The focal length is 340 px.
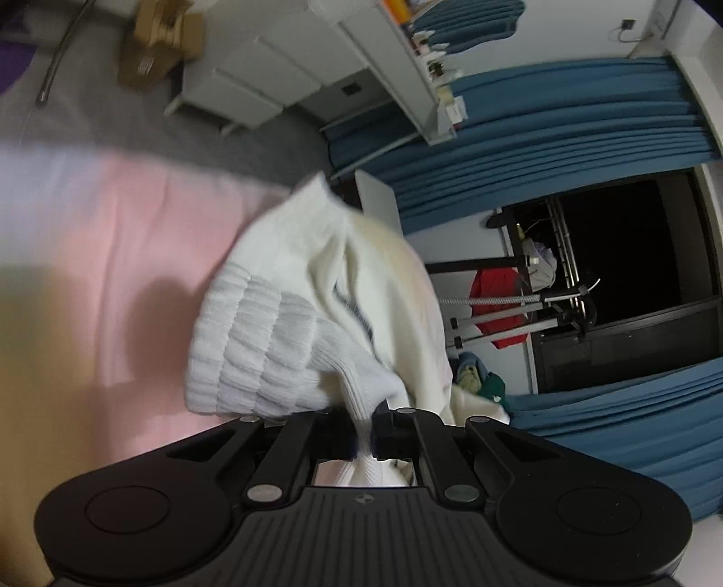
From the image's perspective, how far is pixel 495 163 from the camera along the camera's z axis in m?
1.637

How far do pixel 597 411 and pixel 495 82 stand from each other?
1.984 metres

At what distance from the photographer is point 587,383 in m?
1.749

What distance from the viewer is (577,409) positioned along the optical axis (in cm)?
155.6

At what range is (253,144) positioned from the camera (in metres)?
1.342

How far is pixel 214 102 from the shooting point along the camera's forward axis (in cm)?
91.2

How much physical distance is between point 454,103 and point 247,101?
1.073 m

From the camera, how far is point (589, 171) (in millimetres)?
1433

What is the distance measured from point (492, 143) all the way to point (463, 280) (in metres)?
0.802

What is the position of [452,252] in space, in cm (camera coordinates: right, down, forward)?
(50.2, -36.1, 188.2)

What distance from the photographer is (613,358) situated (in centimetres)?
166.0

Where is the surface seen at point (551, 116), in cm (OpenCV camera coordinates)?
(105.6, -112.6, 145.4)

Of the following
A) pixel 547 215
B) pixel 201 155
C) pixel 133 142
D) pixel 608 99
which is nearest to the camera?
pixel 133 142

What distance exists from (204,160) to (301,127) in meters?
0.879

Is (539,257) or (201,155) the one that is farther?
(539,257)

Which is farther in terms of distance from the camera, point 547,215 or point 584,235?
point 547,215

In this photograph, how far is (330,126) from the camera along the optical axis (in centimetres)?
187.5
